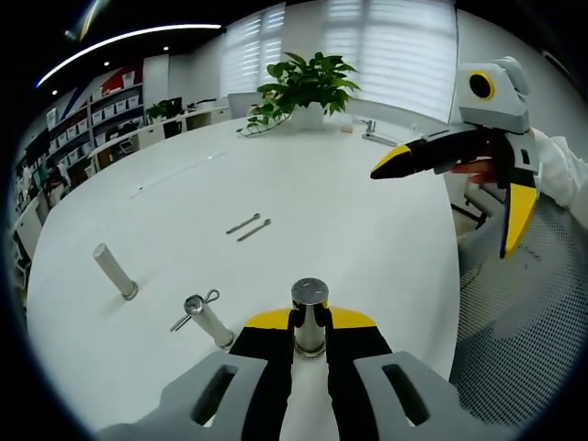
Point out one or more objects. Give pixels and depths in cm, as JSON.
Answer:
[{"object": "metal pin", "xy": [310, 312], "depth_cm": 9.5}]

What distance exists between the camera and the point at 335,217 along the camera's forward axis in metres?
0.269

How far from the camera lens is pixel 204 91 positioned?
10.731 feet

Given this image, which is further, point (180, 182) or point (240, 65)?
point (240, 65)

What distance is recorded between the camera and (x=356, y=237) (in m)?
0.237

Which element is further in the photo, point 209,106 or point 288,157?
point 209,106

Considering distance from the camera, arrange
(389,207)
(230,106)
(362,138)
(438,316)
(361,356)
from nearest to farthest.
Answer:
(361,356) < (438,316) < (389,207) < (362,138) < (230,106)

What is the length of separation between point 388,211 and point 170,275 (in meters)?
0.312

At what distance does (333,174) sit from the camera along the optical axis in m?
0.390

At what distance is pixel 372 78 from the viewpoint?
1.692 metres

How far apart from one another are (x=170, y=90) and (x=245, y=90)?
101.20 inches

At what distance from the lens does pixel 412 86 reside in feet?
4.918

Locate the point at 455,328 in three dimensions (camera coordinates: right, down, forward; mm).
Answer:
(150, 106, 133)

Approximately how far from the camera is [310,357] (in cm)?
12.4

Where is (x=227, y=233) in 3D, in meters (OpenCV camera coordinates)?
(-0.098, 0.012, 0.227)

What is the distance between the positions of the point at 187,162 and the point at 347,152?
1.470ft

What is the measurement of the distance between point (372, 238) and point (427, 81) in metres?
2.283

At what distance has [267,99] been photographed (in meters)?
0.631
